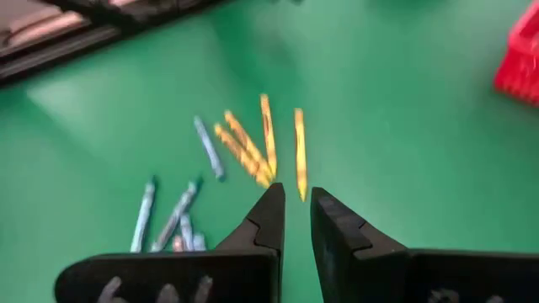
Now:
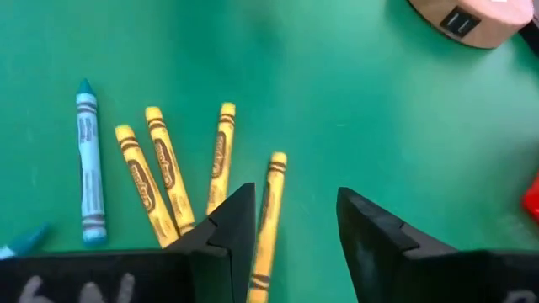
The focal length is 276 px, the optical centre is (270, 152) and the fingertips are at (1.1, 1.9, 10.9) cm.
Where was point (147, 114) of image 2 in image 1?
[226, 117]
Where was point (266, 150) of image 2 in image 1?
[291, 108]
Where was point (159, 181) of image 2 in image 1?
[240, 145]
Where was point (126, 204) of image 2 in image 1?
[229, 160]
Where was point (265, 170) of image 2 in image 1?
[293, 121]
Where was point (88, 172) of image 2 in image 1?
[209, 149]
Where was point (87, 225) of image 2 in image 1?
[216, 173]
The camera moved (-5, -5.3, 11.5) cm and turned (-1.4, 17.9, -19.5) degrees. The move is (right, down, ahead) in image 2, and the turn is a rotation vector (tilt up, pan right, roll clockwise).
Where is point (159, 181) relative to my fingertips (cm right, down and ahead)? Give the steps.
Same point in image 1: (240, 145)
Lens distortion: small
Without the rotation = (240, 145) rotated by (1.4, -17.9, 19.5) degrees = (154, 111)
Shift in y = 111 - 181 = -70 px
Pixels from centre = 111 - 152 = -41 px
Depth = (focal length × move down - pixels from centre × move ahead) / shift = (276 × (-5.3) - (-41) × 11.5) / (-70) = (-1462.8 - (-471.5)) / (-70) = -991.3 / (-70) = 14.2 cm
Right of the camera = (x - centre x) × depth / focal length = (159 - 270) × 14.2 / 276 = -5.7 cm
Down from the camera = (y - centre y) × depth / focal length = (181 - 152) × 14.2 / 276 = 1.5 cm
From the fingertips = (right, down, depth) - fingertips = (-5.7, 1.5, 14.2) - (1.1, 1.9, 10.9) = (-6.8, -0.4, 3.3) cm
Would closing now pinch that exact spot? no
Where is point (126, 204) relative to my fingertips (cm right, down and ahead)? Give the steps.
Same point in image 1: (229, 160)
Lens distortion: small
Without the rotation = (229, 160) rotated by (1.4, -17.9, 19.5) degrees = (136, 123)
Shift in y = 123 - 204 = -81 px
Pixels from centre = 123 - 152 = -29 px
Depth = (focal length × move down - pixels from centre × move ahead) / shift = (276 × (-5.3) - (-29) × 11.5) / (-81) = (-1462.8 - (-333.5)) / (-81) = -1129.3 / (-81) = 13.9 cm
Right of the camera = (x - centre x) × depth / focal length = (126 - 270) × 13.9 / 276 = -7.3 cm
Down from the camera = (y - centre y) × depth / focal length = (204 - 152) × 13.9 / 276 = 2.6 cm
From the fingertips = (right, down, depth) - fingertips = (-7.3, 2.6, 13.9) - (1.1, 1.9, 10.9) = (-8.4, 0.7, 3.0) cm
Would closing now pinch that exact spot? no
